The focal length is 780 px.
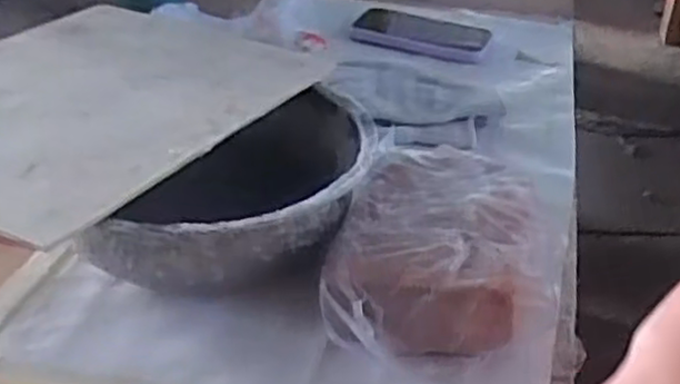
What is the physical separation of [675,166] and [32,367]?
1.750m

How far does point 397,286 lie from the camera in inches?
16.85

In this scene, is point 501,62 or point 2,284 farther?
point 501,62

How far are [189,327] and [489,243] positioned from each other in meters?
0.189

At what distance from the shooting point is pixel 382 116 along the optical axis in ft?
2.220

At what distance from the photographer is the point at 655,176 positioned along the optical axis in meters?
1.848

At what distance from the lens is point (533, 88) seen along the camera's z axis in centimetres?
76.1

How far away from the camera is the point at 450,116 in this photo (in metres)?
0.676

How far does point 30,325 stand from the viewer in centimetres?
48.5

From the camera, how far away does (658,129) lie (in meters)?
2.062

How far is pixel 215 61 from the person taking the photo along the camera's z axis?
2.019ft

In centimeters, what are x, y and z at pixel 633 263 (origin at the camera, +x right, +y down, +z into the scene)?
(59.2, 14.2, 149.7)

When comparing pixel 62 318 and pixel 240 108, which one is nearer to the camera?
pixel 62 318

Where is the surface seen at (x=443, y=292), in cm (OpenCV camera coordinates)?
(5.8, 5.5, 42.2)

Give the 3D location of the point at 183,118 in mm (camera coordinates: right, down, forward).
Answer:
(-100, -47, 531)

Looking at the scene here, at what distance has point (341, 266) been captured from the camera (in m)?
0.442

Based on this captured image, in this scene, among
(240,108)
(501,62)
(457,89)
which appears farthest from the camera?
(501,62)

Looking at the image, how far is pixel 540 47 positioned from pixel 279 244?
1.655ft

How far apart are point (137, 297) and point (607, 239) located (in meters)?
1.348

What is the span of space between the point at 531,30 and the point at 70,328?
63.0cm

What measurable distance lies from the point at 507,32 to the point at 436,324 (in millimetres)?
540

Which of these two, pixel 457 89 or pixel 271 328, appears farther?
pixel 457 89

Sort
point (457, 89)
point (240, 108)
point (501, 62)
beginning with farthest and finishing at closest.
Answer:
point (501, 62) → point (457, 89) → point (240, 108)
